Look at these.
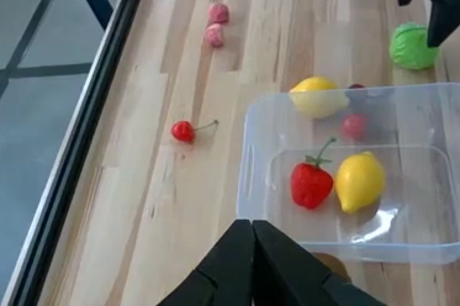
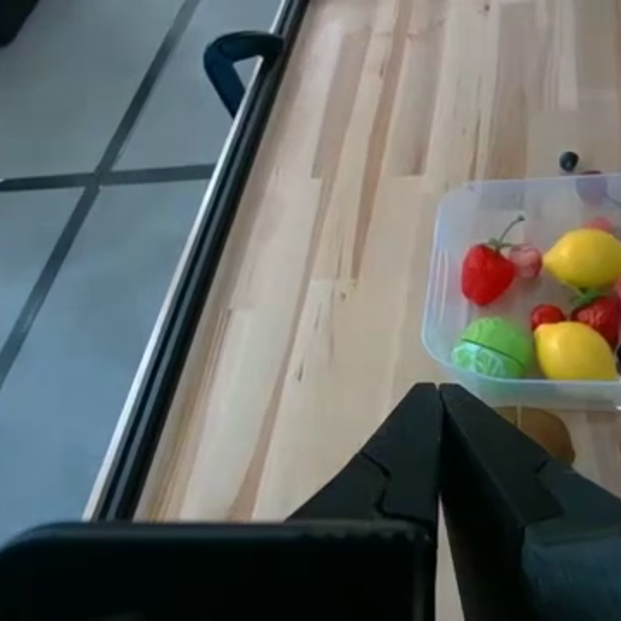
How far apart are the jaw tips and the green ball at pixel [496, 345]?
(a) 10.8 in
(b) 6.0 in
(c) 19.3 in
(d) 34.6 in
(a)

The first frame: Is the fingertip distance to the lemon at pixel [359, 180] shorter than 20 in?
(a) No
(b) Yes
(b)

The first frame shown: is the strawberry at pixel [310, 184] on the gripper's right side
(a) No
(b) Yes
(b)

